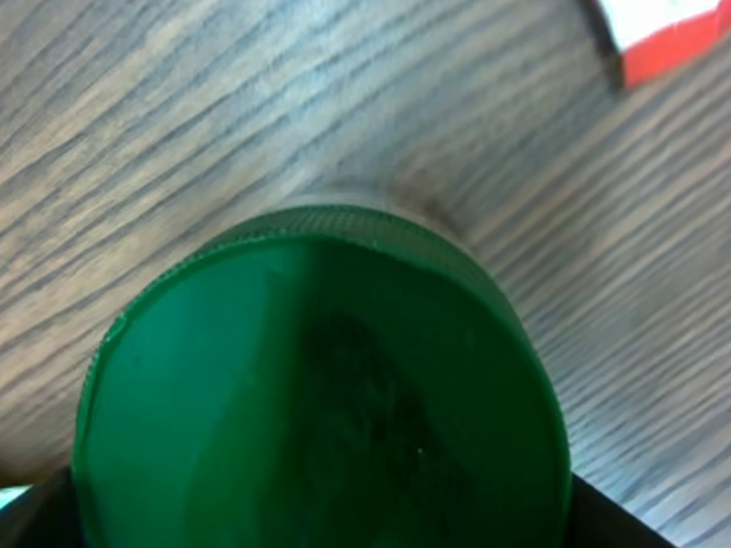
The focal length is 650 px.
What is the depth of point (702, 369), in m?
0.160
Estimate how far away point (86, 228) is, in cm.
16.8
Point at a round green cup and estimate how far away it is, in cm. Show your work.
Pixel: (323, 455)
Opposite edges: (78, 416), (560, 416)
Apparent size = 560 - 78 = 482 px
True size ~ 6.2 cm
Distance from the camera = focal length * true size / apparent size = 650 * 6.2 / 482 = 8.4 cm
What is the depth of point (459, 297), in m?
0.080
